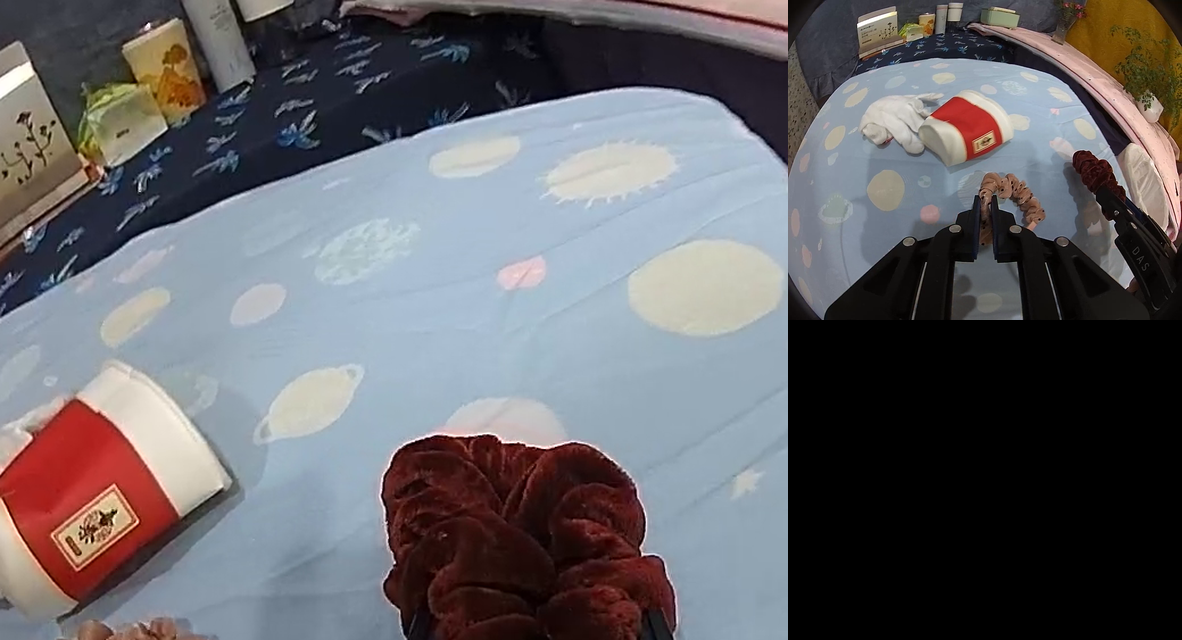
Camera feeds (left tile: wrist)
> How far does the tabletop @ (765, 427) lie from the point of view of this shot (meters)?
~0.172 meters
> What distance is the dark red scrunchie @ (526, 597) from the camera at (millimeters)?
~105 millimeters
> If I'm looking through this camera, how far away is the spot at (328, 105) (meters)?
~0.694 meters
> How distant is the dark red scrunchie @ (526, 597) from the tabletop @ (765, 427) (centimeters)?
~10.6 centimeters
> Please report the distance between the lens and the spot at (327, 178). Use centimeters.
~42.0 centimeters
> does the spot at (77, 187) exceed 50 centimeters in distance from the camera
Yes
